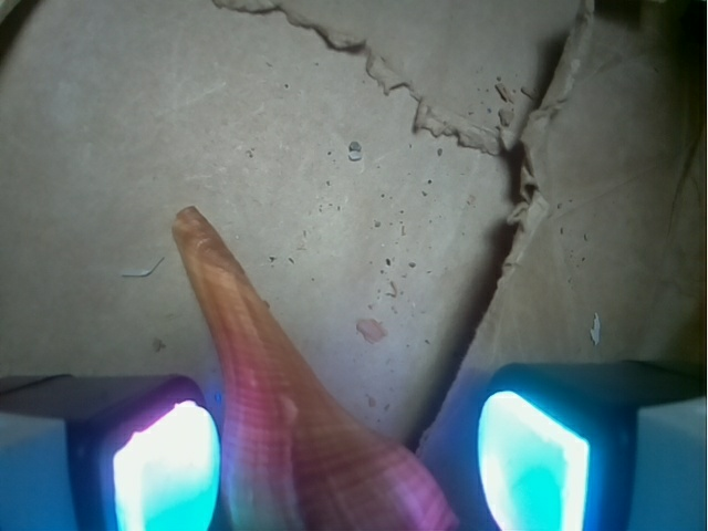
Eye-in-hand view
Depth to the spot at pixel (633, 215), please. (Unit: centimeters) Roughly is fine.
9

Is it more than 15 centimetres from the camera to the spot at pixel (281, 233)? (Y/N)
N

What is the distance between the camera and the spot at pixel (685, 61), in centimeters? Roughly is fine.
9

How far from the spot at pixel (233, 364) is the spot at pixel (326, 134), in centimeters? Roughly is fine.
5

